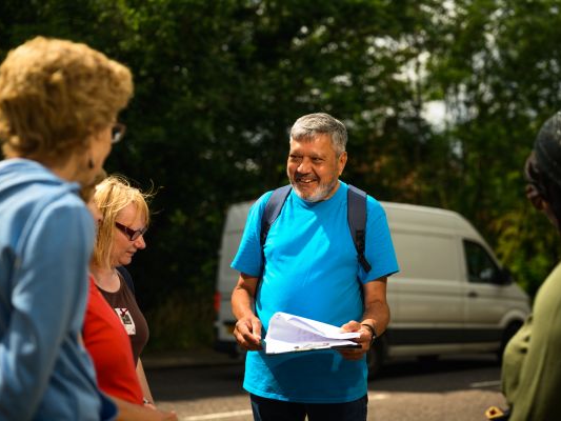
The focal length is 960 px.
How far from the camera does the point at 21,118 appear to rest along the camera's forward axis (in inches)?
78.0

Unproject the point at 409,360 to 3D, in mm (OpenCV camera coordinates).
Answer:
(2058, 2385, 15196)

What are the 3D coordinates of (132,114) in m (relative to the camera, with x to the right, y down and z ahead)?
(-2.23, -1.45, 14.41)

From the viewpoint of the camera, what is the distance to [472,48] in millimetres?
24351

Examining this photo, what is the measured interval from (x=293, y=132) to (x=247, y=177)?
12553mm

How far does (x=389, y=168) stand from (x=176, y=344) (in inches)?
289

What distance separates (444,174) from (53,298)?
75.8 ft

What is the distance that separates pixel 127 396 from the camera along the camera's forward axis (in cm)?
238

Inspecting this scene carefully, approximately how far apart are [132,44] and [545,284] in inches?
517

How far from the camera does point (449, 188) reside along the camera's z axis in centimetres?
2469

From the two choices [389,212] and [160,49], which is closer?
[389,212]

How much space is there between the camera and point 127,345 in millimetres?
2376

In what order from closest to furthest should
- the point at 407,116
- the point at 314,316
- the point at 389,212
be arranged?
the point at 314,316 < the point at 389,212 < the point at 407,116

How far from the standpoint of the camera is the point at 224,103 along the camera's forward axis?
590 inches

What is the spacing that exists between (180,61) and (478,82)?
11.6 meters

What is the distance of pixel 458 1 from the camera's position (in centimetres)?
2404

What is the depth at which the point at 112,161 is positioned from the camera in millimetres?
14601

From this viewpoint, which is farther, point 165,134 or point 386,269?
point 165,134

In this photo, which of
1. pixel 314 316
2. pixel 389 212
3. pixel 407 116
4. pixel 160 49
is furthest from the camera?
pixel 407 116

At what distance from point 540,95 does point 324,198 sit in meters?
20.5

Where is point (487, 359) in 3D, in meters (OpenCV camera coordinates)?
(3.40, 2.44, 15.66)

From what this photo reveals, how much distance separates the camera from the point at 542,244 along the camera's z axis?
23256 mm
